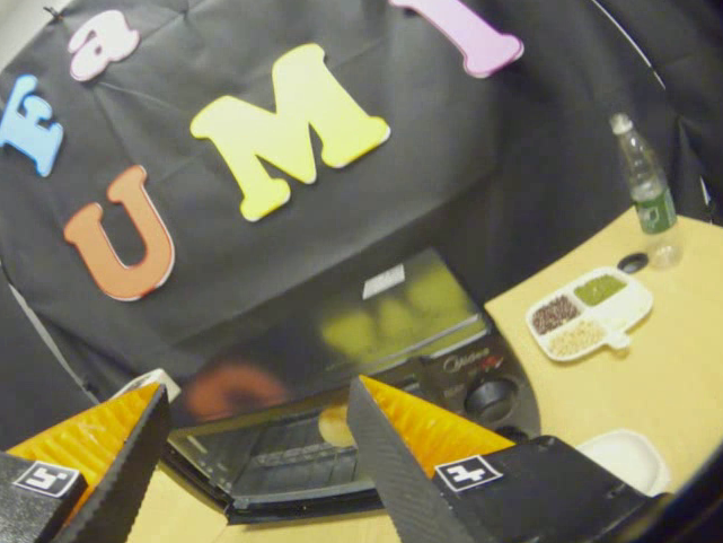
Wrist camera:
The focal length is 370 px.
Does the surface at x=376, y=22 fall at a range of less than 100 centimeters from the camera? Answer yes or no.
Yes
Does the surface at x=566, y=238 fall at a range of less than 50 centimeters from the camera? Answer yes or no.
No
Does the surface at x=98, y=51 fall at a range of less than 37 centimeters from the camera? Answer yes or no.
No
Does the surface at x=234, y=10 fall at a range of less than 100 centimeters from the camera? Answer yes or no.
Yes
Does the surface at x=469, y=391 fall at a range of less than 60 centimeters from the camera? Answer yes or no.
Yes
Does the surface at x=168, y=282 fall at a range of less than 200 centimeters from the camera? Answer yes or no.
Yes
